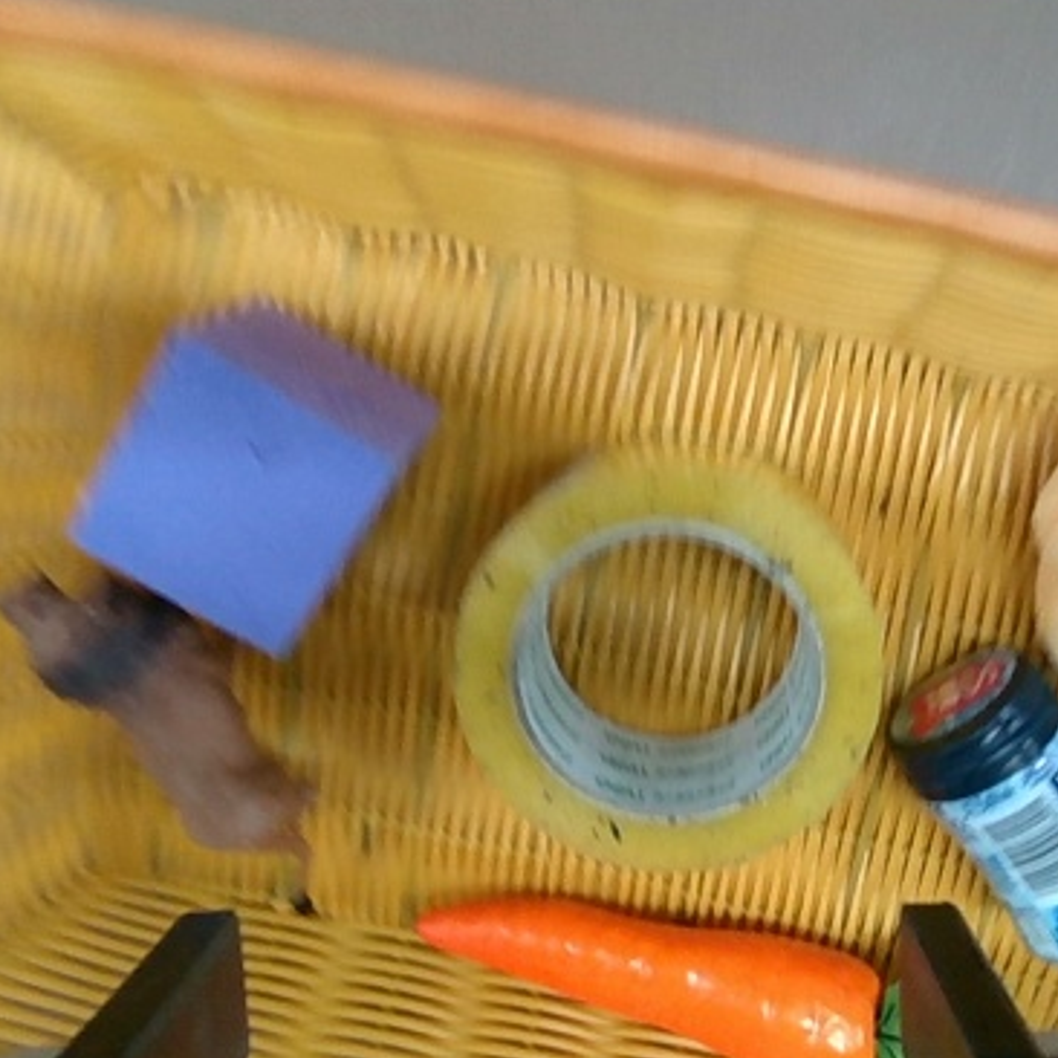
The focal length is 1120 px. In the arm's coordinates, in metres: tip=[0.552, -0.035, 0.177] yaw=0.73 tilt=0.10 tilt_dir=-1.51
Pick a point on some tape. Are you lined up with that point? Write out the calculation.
Tape: pixel (666, 654)
Where the gripper would land: (643, 608)
Offset right in the image ≈ 0.007 m
Offset up in the image ≈ -0.015 m
Image right, in the arm's axes = (cos(yaw), sin(yaw)) = (cos(0.73), sin(0.73)) = (0.745, 0.667)
Image up, in the arm's axes = (-sin(yaw), cos(yaw)) = (-0.667, 0.745)
Move = offset right × image right + offset up × image up = 0.007 × (0.745, 0.667) + (-0.015) × (-0.667, 0.745) = (0.015, -0.007) m
New position = tip + move = (0.552, -0.035) + (0.015, -0.007) = (0.567, -0.042) m
Distance to move = √(0.015² + (-0.007)²) = 0.017 m
Lined up (within 0.02 m)? 0.017 < 0.02, so yes
